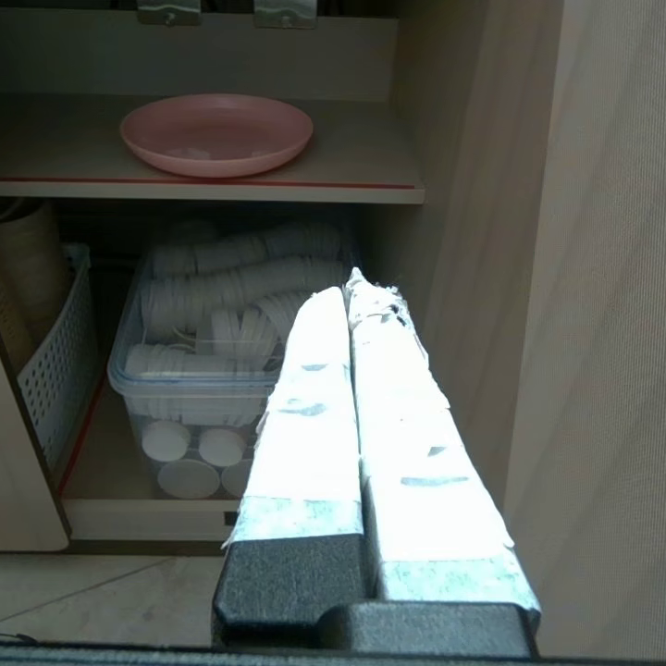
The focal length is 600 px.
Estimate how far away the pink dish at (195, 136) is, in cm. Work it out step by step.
Physical size ≈ 19.2 cm
Opposite edges: (122, 136), (311, 136)
Apparent size = 311 − 122 = 189 px
Depth = focal length × physical size ÷ apparent size = 600 × 19.2 ÷ 189 = 61.0 cm
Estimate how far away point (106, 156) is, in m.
0.613
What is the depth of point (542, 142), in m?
0.330
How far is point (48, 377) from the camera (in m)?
0.745
